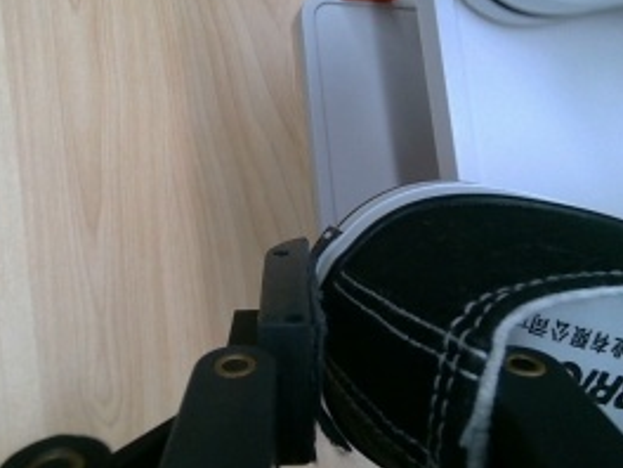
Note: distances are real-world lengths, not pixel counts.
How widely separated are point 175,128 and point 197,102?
0.077 ft

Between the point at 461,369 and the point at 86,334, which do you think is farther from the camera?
the point at 86,334

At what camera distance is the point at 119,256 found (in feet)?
1.06

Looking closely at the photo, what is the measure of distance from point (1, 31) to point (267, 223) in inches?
8.03

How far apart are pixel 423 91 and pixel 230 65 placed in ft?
0.48

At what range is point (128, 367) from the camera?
0.32 metres

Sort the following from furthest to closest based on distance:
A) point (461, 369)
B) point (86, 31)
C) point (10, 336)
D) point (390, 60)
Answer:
point (390, 60), point (86, 31), point (10, 336), point (461, 369)

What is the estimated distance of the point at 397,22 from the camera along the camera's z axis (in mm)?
393

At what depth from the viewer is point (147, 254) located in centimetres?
32.7

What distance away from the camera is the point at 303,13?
0.37m

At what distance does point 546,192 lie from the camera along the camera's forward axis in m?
0.21

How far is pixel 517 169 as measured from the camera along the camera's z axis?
20.8 cm

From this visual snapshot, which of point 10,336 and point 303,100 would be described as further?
point 303,100

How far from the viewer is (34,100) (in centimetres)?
31.6

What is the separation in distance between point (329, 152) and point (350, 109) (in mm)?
37

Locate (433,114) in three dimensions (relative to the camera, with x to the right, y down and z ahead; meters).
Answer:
(0.049, -0.048, 0.207)

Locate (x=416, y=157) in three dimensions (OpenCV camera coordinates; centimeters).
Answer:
(7.8, -5.7, 38.6)
